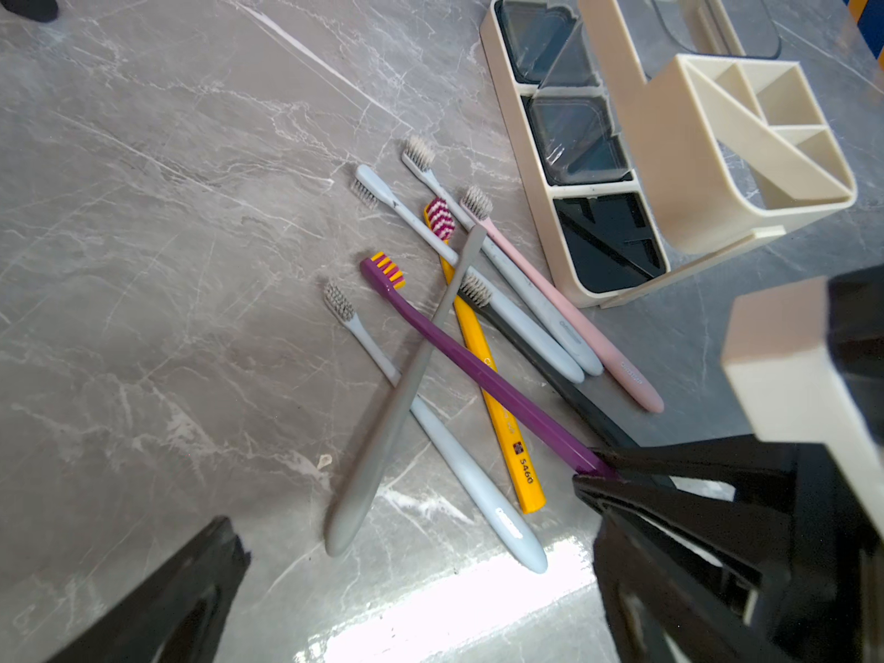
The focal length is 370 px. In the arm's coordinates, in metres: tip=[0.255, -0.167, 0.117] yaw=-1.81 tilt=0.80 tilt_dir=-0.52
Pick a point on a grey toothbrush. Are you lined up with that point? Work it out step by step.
Grey toothbrush: at (362, 487)
Going straight down, the gripper lands at: (366, 490)
Error right in the picture ≈ -0.002 m
Error up in the picture ≈ 0.001 m
Picture right, in the arm's axes = (cos(yaw), sin(yaw)) = (cos(-1.81), sin(-1.81)) = (-0.237, -0.972)
Picture up, in the arm's axes = (-sin(yaw), cos(yaw)) = (0.972, -0.237)
Move = error right × picture right + error up × picture up = -0.002 × (-0.237, -0.972) + 0.001 × (0.972, -0.237) = (0.001, 0.002) m
Target = tip + move = (0.255, -0.167) + (0.001, 0.002) = (0.256, -0.165) m
Length of the move = √(0.001² + 0.002²) = 0.002 m
Lined up (within 0.02 m)? 0.002 < 0.02, so yes
